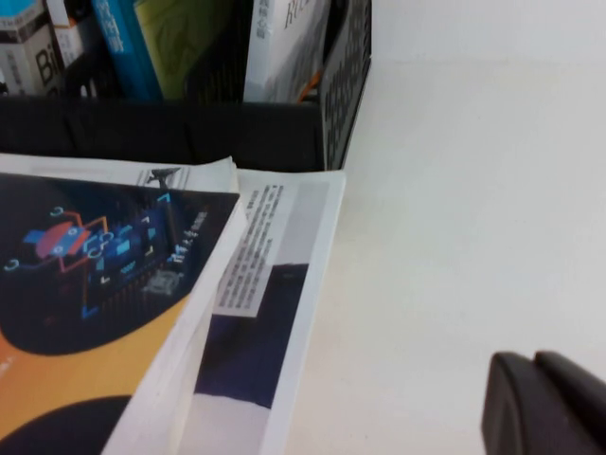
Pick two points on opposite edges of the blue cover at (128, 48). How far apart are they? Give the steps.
Actual size ≈ 2.2 cm
Edges: (111, 54), (144, 44)
Apparent size = √((144 − 111)² + (54 − 44)²) = 34 px
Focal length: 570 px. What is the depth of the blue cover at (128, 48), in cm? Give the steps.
Distance = focal length × actual size ÷ apparent size = 570 × 2.2 ÷ 34 = 36.9 cm
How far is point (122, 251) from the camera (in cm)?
25.7
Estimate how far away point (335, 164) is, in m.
0.392
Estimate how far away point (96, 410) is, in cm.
19.7
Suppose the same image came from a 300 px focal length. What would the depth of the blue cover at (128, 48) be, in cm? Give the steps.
Distance = focal length × actual size ÷ apparent size = 300 × 2.2 ÷ 34 = 19.4 cm
